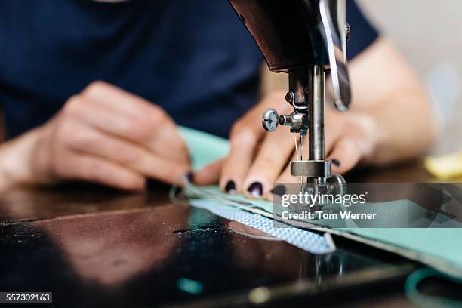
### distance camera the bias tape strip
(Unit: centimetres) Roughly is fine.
38cm

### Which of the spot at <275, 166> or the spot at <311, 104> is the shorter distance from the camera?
the spot at <311, 104>

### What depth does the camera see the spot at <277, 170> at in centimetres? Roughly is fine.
43cm

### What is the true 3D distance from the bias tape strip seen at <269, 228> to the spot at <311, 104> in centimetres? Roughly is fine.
7cm

